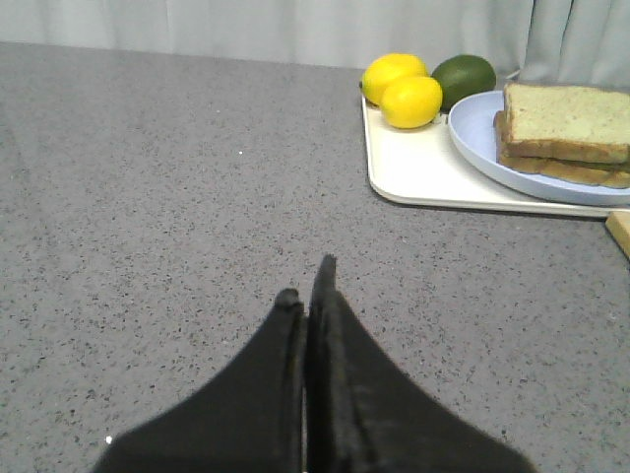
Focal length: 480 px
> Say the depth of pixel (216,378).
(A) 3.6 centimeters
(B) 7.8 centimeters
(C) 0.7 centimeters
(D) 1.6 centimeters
(B)
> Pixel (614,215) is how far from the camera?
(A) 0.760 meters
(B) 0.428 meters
(B)
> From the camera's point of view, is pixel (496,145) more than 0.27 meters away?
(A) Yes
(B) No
(A)
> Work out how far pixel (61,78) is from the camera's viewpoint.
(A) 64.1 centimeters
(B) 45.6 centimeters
(A)
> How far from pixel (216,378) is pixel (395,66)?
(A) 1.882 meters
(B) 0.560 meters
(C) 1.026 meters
(B)
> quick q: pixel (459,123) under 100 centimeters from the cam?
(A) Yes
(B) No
(A)
